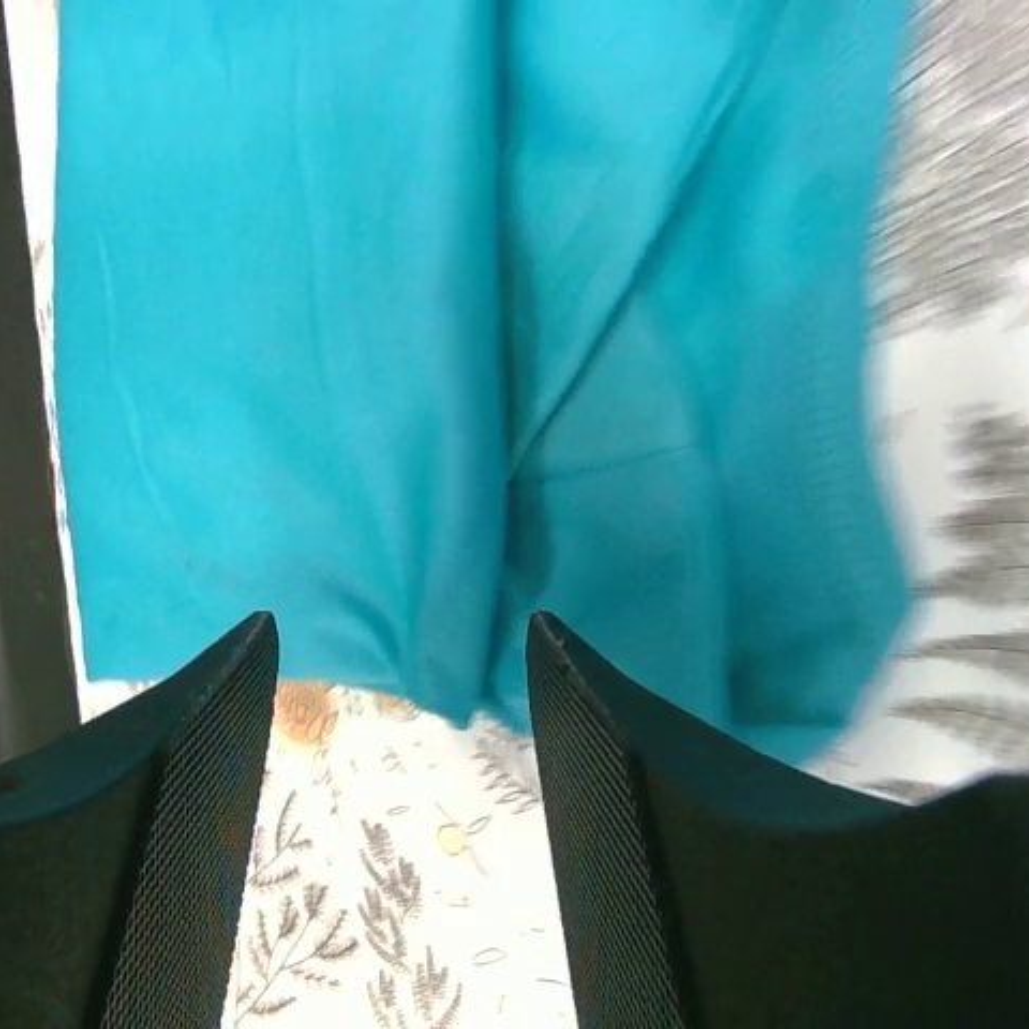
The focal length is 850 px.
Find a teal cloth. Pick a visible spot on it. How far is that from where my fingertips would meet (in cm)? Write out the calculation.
Where the fingertips would meet: at (400, 632), depth ≈ 14.9 cm
Teal cloth: at (461, 301), depth ≈ 19.3 cm
Ahead = object depth - fingertip depth = 19.3 - 14.9 = 4.4 cm
Right of the fingertips ≈ 1.4 cm
Down from the fingertips ≈ -7.0 cm
Straight-line distance = sqrt(ahead^2 + right^2 + down^2) = sqrt(4.4^2 + 1.4^2 + (-7.0)^2) = 8.4 cm
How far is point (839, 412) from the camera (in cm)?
17.5
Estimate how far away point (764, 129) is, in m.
0.174
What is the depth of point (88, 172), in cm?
24.9
